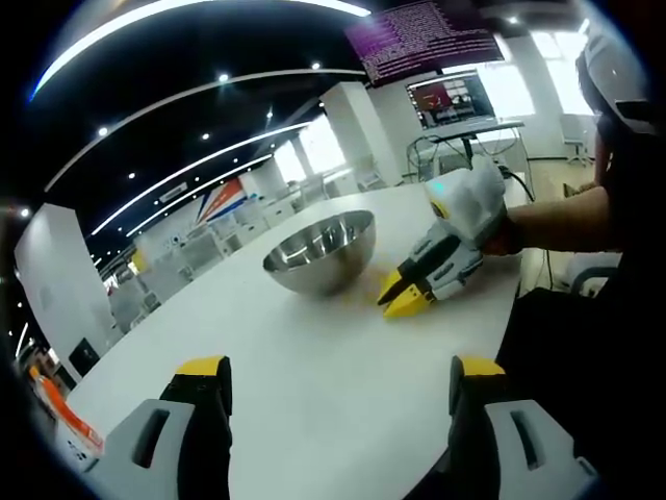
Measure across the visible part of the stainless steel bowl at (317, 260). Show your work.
Actual span ≈ 15.0 cm
Edge pixels: (277, 282), (374, 233)
Span in the image = sqrt((374 - 277)^2 + (282 - 233)^2) = 109 px
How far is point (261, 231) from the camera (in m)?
2.452
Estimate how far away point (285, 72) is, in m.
2.468
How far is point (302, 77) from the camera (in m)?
2.992
